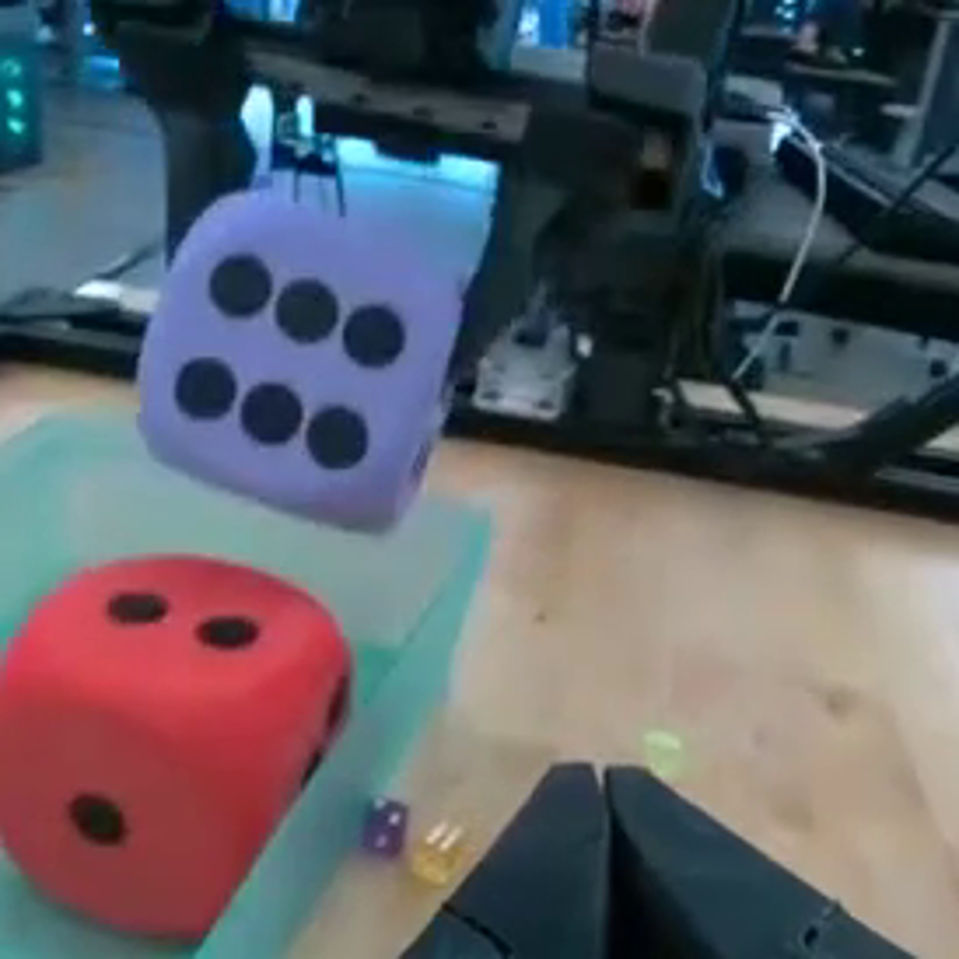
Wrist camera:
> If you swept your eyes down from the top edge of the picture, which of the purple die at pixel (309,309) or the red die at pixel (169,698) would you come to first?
the purple die
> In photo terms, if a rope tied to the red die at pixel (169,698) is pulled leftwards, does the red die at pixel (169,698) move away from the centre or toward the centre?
away from the centre
